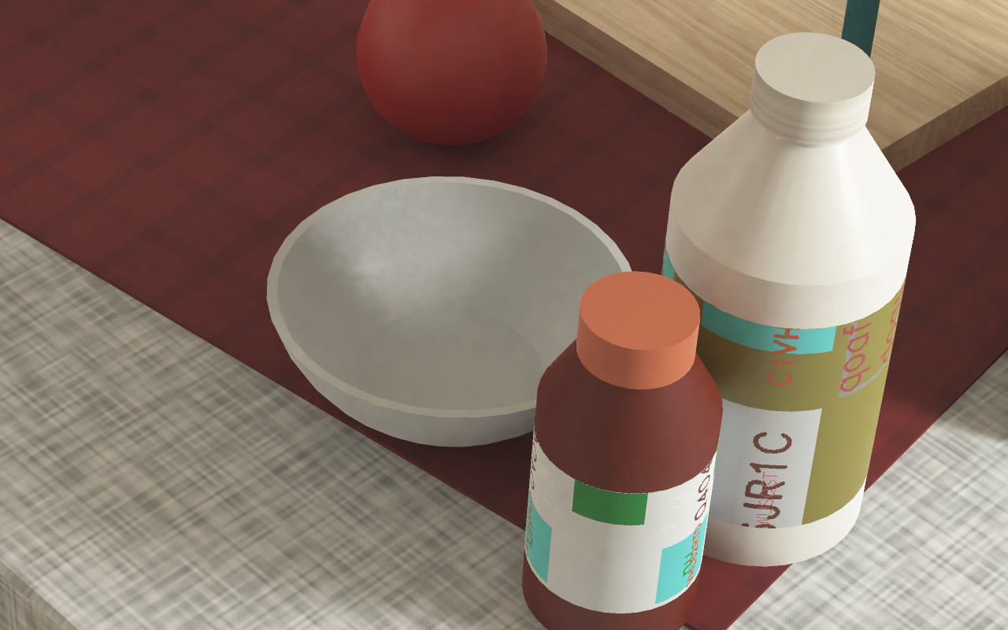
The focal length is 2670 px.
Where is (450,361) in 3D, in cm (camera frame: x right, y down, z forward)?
(-1.6, 1.4, 78.8)

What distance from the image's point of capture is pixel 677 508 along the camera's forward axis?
68.0 centimetres

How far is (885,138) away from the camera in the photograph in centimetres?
86.6

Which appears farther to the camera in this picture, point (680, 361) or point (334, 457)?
point (334, 457)

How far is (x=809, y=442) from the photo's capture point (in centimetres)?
70.8

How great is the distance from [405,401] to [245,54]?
0.605ft

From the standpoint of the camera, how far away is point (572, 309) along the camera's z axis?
0.792m

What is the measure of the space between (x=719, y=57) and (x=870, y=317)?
227 mm

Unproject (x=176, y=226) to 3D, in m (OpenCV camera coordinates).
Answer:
(-0.103, -0.028, 0.836)

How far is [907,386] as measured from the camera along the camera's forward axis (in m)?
0.797

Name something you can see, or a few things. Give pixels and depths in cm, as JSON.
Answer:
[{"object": "bowl", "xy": [436, 303], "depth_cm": 80.6}]

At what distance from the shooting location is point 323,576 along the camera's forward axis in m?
0.728

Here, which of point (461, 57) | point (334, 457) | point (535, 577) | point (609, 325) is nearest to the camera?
point (609, 325)

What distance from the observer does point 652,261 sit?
83.5cm

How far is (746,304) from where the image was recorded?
2.227 feet

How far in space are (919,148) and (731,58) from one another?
2.75 inches

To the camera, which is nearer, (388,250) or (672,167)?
(388,250)

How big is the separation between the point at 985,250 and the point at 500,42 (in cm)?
16.7
